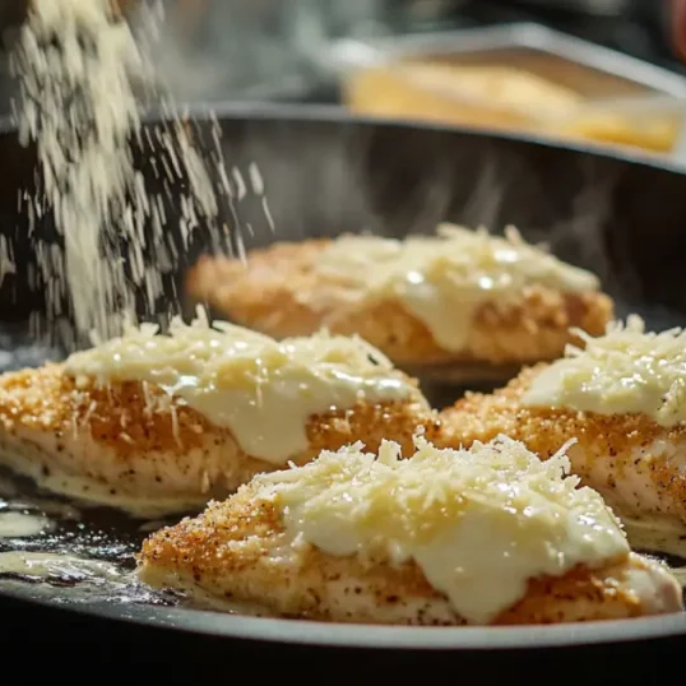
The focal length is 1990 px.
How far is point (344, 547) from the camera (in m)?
0.507
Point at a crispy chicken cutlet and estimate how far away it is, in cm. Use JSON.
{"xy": [412, 542], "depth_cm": 49.4}
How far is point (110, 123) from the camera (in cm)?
66.6
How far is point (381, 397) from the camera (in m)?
0.604
